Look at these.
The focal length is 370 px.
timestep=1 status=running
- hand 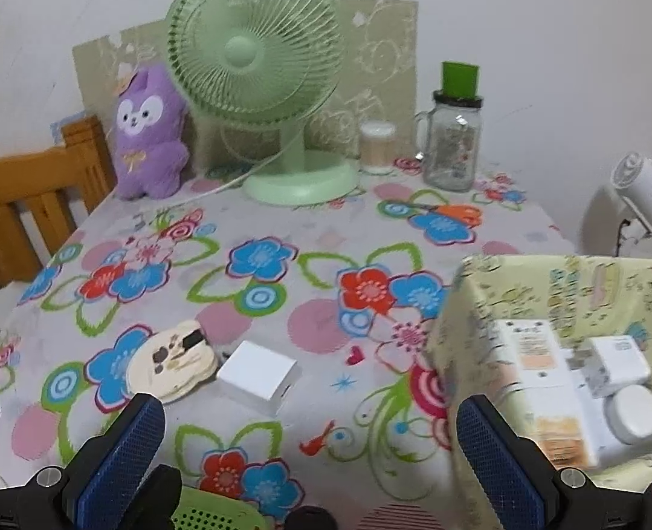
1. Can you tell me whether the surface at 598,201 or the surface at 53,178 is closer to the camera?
the surface at 53,178
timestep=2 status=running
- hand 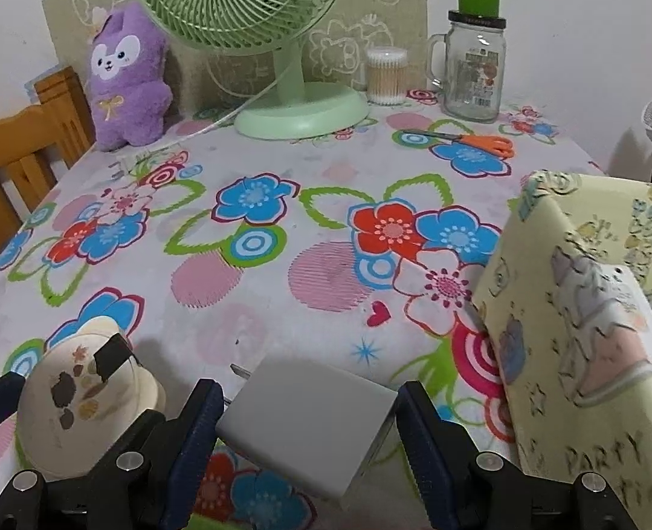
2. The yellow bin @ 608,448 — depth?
74 millimeters
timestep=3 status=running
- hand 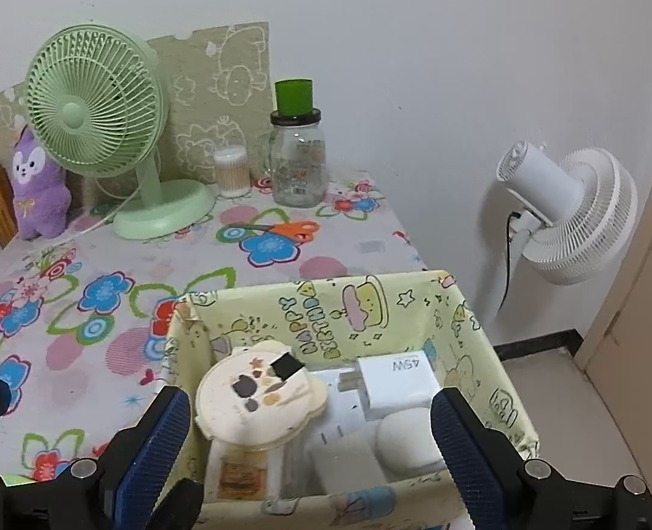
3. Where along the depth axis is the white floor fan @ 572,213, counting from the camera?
560 millimeters
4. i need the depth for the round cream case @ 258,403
205 millimeters
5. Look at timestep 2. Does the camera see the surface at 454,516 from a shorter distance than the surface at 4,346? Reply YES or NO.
YES
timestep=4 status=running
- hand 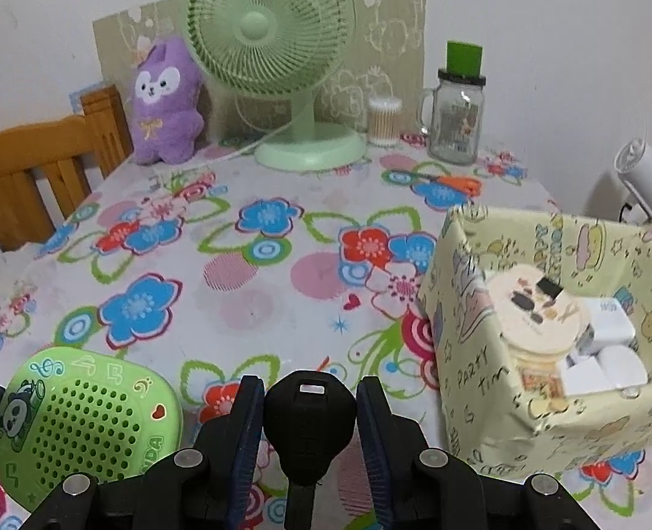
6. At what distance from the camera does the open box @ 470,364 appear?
172 millimeters
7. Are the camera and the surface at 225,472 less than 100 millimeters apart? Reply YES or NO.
YES
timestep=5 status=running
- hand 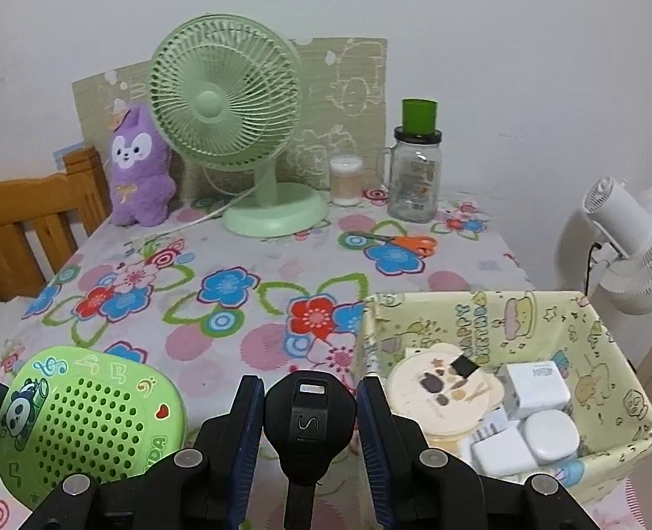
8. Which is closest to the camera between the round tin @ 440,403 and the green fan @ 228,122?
the round tin
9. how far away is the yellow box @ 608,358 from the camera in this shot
211 millimeters
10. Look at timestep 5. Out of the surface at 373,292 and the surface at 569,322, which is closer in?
the surface at 569,322
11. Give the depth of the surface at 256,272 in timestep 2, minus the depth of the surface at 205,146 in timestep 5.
-191 millimeters
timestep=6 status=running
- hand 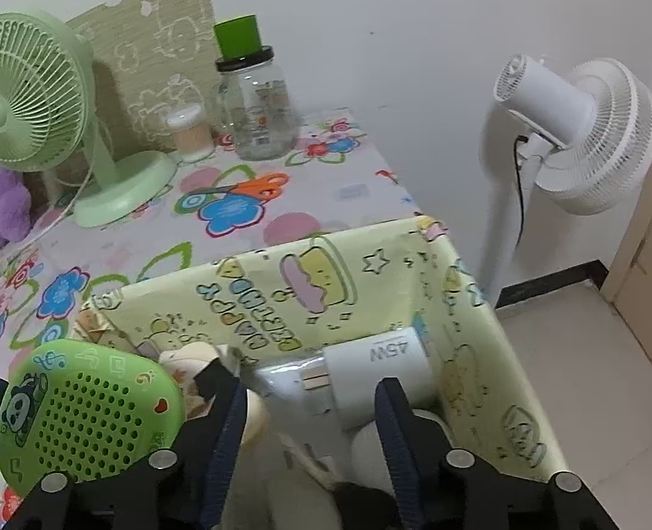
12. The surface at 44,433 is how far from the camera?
99 millimeters
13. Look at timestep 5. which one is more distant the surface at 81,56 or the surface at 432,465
the surface at 81,56
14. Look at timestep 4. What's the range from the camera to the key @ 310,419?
110 millimeters
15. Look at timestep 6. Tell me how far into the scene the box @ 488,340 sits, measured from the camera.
130 millimeters
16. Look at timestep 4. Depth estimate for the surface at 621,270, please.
249 millimeters
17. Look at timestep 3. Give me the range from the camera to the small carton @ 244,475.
176 millimeters
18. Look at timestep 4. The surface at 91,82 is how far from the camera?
557 millimeters
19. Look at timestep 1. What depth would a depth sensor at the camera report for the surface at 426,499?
185 millimeters
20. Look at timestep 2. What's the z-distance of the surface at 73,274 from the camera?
266 millimeters
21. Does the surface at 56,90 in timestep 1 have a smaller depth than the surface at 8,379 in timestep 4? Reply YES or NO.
NO
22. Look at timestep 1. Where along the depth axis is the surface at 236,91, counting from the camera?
370 millimeters
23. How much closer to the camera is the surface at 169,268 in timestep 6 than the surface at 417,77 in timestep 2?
175 millimeters
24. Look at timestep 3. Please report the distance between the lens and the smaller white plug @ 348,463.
231 millimeters
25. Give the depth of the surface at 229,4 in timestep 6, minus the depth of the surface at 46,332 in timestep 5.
57 millimeters
